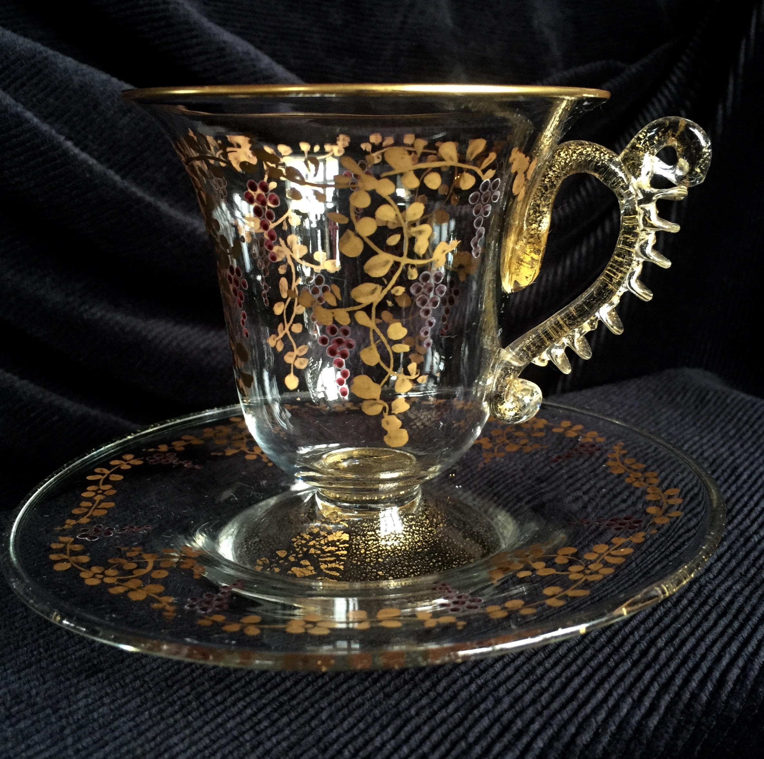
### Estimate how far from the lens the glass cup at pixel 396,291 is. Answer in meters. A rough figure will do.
0.20 m, roughly.

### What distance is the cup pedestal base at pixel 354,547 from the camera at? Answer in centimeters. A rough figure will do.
Roughly 22 cm from the viewpoint.

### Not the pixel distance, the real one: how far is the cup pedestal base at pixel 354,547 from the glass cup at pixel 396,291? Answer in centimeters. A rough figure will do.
About 4 cm apart.

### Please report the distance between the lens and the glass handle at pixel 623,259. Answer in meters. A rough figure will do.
About 0.21 m.

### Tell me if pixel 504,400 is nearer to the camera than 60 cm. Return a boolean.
True

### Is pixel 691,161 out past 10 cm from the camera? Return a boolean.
True

